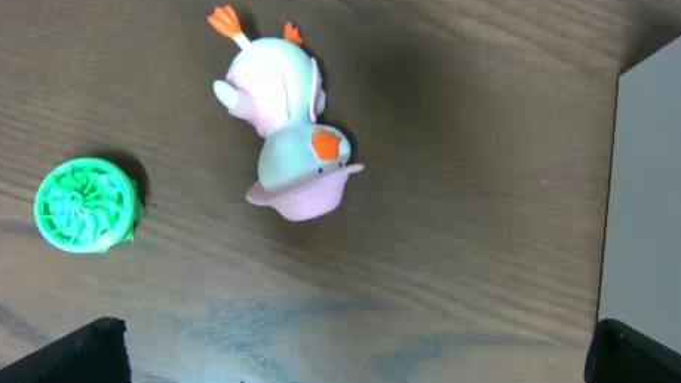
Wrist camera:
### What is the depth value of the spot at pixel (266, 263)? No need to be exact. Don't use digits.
Two hundred ninety millimetres.

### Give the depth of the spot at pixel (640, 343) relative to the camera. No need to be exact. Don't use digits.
Seventy-nine millimetres.

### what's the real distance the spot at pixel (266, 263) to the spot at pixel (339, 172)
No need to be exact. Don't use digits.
Seventy-seven millimetres.

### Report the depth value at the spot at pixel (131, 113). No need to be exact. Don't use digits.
Three hundred millimetres.

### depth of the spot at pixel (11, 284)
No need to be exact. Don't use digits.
Two hundred seventy-seven millimetres.

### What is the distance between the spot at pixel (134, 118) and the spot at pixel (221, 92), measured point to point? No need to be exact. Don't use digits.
Seventy-eight millimetres.

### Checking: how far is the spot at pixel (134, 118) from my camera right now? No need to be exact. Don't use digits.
Three hundred millimetres.

